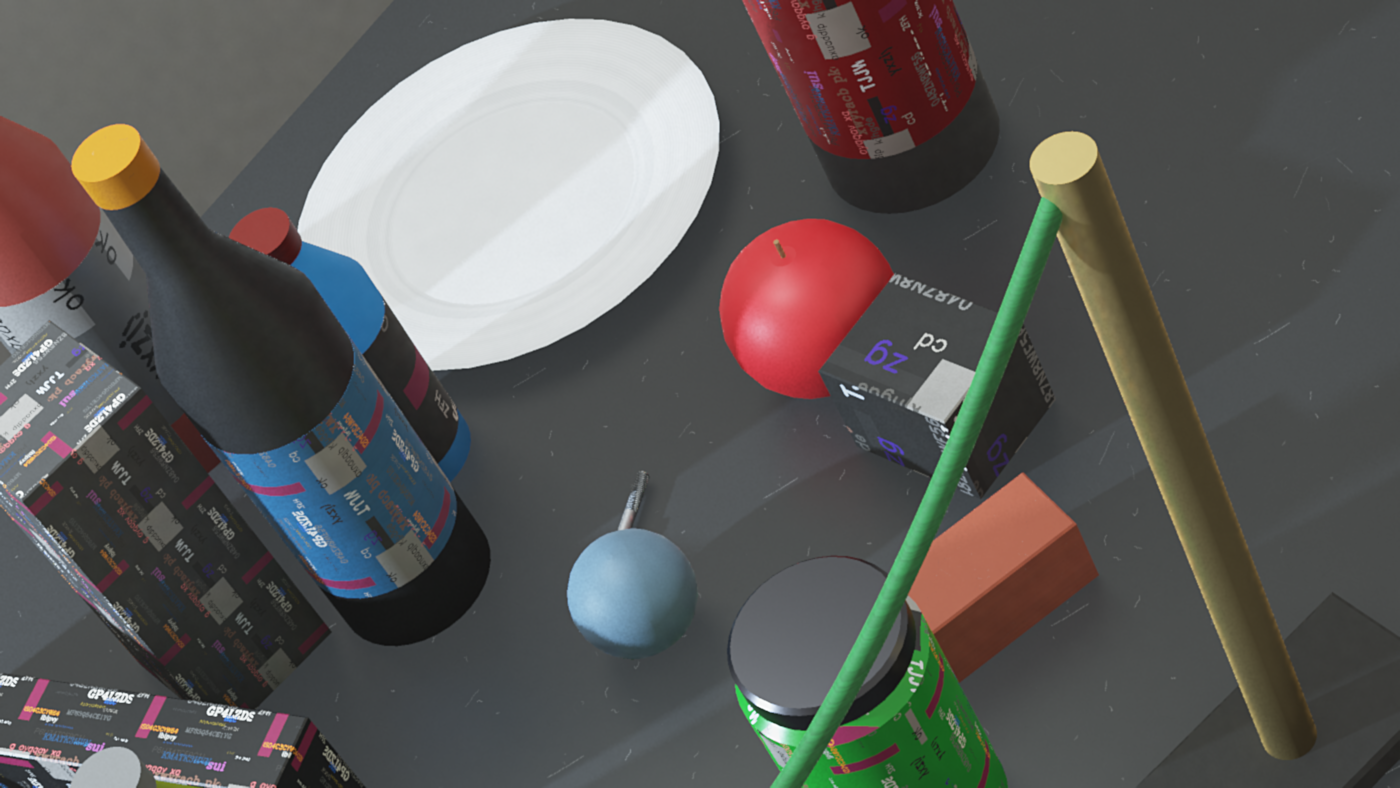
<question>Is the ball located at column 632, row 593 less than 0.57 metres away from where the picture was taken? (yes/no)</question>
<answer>No</answer>
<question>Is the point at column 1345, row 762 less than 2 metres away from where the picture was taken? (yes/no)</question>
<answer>Yes</answer>
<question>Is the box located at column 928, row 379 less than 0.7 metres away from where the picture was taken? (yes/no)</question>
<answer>No</answer>
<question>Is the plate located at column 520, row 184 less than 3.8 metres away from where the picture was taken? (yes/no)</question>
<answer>Yes</answer>
